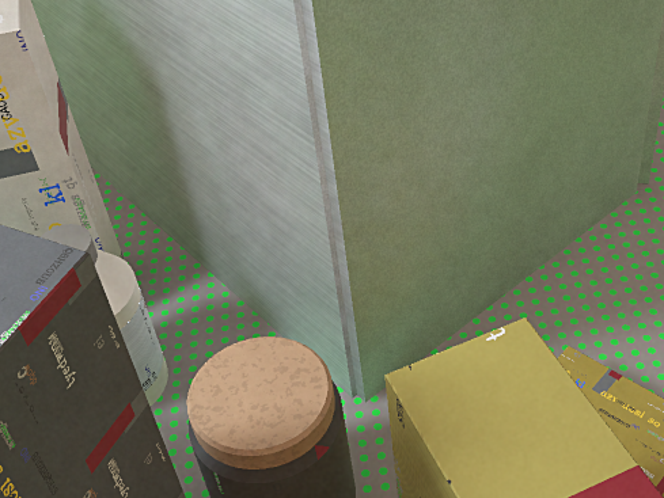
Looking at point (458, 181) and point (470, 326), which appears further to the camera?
point (470, 326)

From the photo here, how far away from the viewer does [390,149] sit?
477mm

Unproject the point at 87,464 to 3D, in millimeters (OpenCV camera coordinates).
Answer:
(-88, 78, 361)

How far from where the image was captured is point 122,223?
71.8cm

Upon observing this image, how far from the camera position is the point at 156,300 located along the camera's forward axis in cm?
66.0

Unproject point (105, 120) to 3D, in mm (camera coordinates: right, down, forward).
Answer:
(-153, -87, 678)

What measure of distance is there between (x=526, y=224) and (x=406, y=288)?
0.332 feet

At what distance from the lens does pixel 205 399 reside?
1.546ft

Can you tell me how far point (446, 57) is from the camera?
0.47 meters

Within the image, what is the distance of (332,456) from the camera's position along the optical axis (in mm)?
475

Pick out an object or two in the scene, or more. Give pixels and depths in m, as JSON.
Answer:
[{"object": "jar", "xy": [272, 448], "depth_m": 0.449}]

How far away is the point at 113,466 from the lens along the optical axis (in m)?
0.38

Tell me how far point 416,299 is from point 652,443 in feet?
0.49

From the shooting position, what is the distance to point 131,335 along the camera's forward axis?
0.56 metres

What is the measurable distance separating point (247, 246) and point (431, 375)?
21.6 cm

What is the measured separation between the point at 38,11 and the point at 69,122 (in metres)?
0.12
